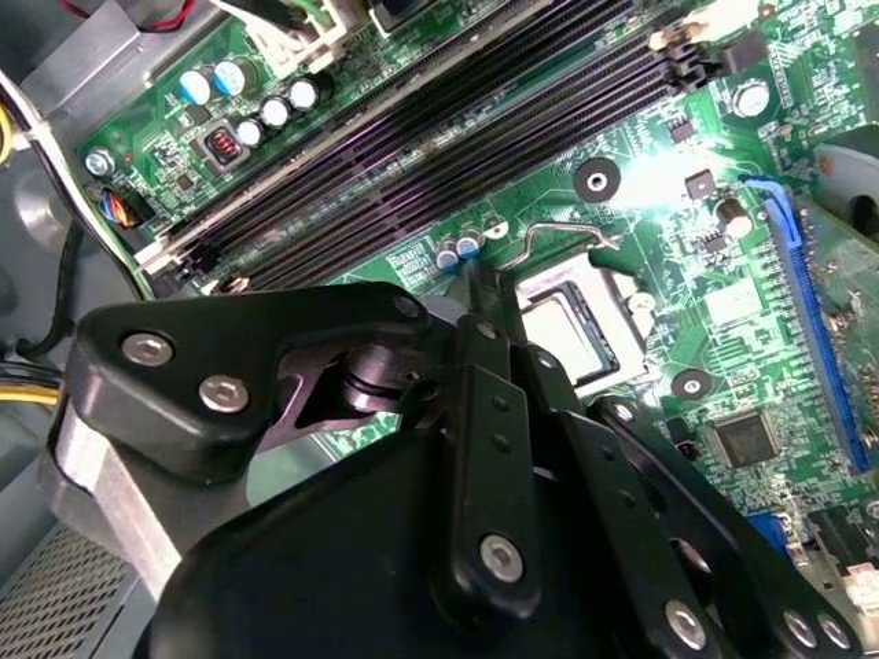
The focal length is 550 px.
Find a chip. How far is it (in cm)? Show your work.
Position in the image: (746, 442)
Opposite edges: (718, 448), (771, 430)
Apparent size = √((771 − 718)² + (448 − 430)²) = 56 px
Real size ≈ 1.7 cm
Depth = focal length × real size ÷ apparent size = 550 × 1.7 ÷ 56 = 16.7 cm
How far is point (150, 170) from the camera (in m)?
0.16
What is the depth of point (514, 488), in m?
0.08
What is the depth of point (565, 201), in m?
0.15
